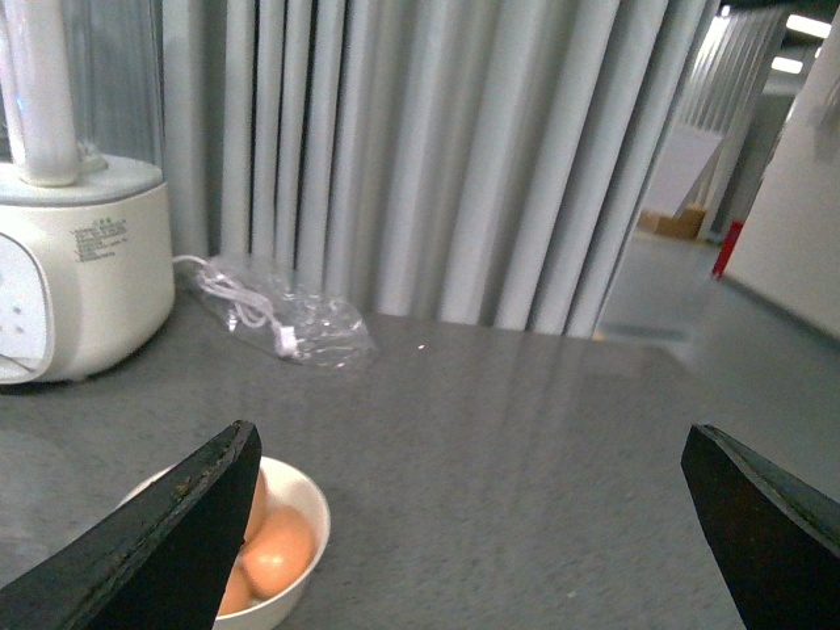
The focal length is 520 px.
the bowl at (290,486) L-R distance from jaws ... Left by 9.3 cm
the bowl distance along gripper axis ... 16.4 cm
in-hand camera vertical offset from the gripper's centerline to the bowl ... Down by 19.3 cm
